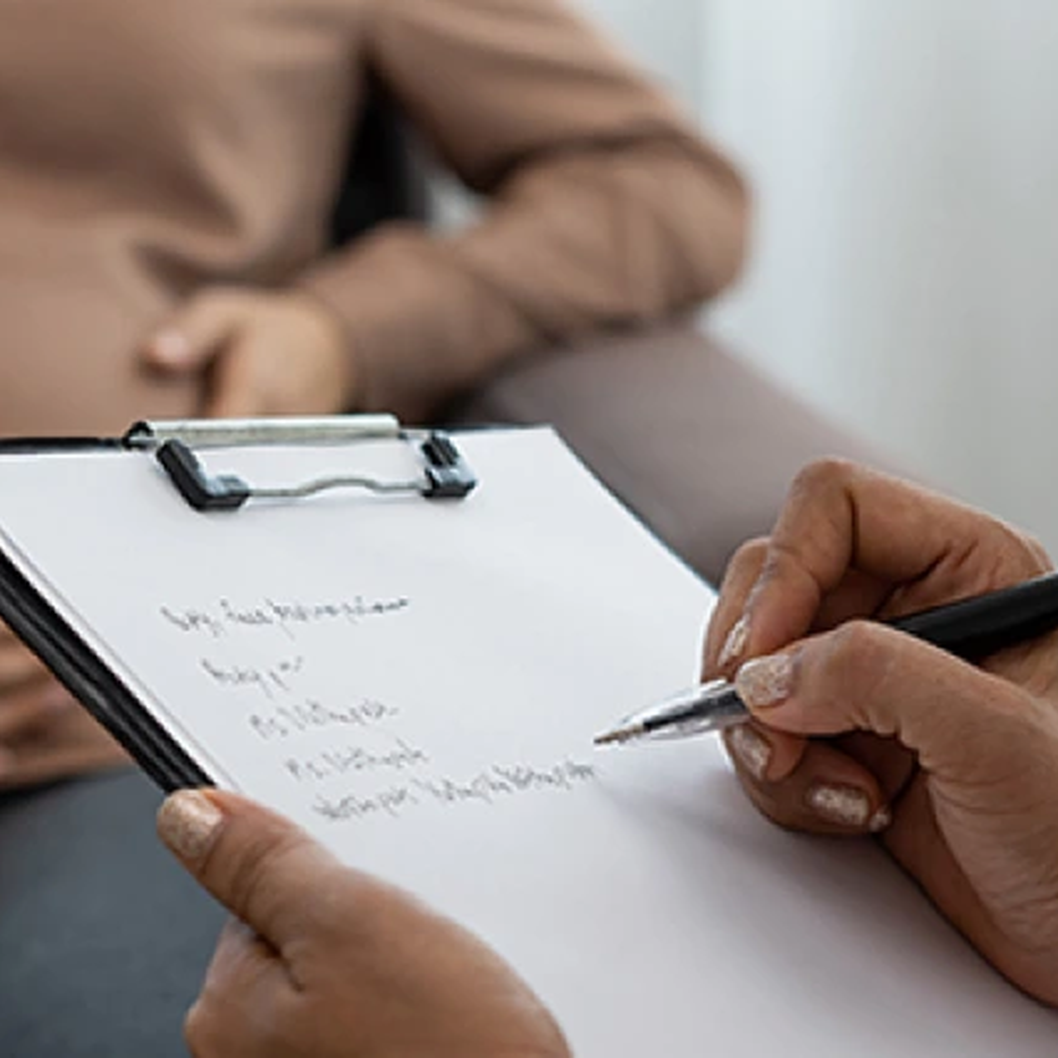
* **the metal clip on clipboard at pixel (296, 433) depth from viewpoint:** 36.2 inches
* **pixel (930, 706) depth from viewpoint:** 31.7 inches
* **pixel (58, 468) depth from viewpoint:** 33.7 inches
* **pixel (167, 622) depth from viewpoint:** 32.3 inches
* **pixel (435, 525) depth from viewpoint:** 35.8 inches
